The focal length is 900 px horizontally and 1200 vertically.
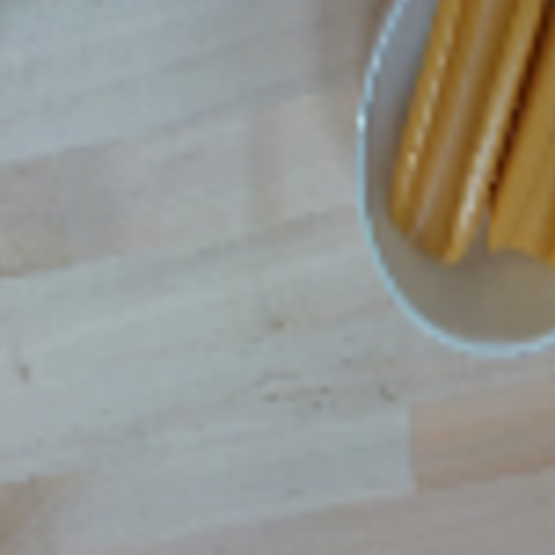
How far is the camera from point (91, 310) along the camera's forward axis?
13.77 inches

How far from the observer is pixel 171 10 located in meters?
0.315

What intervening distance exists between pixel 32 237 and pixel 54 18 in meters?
0.064

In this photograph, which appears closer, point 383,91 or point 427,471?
point 383,91

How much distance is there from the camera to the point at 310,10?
1.046 feet

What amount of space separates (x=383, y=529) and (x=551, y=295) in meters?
0.116

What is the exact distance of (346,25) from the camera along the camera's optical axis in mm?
321

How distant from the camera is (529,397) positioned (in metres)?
0.377

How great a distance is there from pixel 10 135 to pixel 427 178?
14.9 cm

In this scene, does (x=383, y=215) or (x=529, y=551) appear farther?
(x=529, y=551)

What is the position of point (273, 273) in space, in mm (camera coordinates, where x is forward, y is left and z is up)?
(351, 1, 1)

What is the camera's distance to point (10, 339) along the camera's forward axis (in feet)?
1.150

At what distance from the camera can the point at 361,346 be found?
14.30 inches

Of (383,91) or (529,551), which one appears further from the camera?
(529,551)

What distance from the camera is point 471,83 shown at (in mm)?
301

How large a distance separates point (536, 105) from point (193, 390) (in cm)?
15.5

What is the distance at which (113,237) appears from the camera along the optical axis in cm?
34.1

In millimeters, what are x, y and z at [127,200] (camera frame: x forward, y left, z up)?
(336, 56, 22)

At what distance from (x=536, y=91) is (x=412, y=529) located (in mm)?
164

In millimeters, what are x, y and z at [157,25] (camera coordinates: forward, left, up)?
(316, 42, 66)

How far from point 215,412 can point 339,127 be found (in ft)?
0.334
